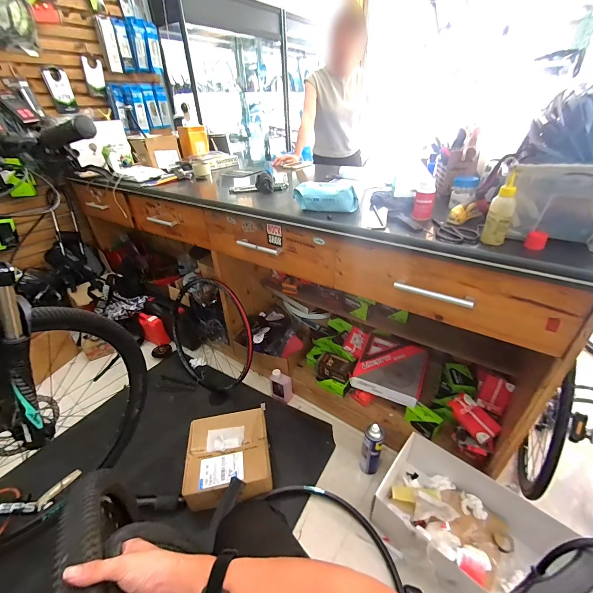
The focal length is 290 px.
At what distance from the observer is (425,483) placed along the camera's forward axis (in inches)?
40.13

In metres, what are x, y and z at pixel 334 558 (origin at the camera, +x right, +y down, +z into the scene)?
(0.115, 0.802, 0.901)

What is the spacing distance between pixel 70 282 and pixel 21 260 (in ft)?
1.004

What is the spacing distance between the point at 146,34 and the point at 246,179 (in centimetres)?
113.0

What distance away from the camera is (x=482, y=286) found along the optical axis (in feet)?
2.142

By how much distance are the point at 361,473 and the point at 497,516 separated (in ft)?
1.366

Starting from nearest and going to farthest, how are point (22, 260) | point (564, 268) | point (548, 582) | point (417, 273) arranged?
point (548, 582), point (564, 268), point (417, 273), point (22, 260)

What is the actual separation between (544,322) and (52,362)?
80.92 inches

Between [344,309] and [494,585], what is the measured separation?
935mm

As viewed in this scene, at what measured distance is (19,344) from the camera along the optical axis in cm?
64.8

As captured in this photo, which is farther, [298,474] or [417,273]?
[298,474]

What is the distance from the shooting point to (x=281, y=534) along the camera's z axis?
54.4 cm

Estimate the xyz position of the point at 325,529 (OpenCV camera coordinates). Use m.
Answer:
(0.094, 0.751, 0.950)

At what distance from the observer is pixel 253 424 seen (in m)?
1.104

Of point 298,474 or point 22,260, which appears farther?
point 22,260

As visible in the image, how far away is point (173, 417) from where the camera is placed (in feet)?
4.403

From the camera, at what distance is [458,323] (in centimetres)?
72.8

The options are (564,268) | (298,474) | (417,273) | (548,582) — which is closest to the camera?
(548,582)

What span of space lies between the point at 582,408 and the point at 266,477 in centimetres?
135.0

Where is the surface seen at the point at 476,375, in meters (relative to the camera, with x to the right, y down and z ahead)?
(0.671, 0.293, 1.099)

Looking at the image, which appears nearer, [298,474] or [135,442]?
[298,474]

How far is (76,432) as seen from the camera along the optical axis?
3.999ft

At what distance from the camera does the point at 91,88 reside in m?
1.800
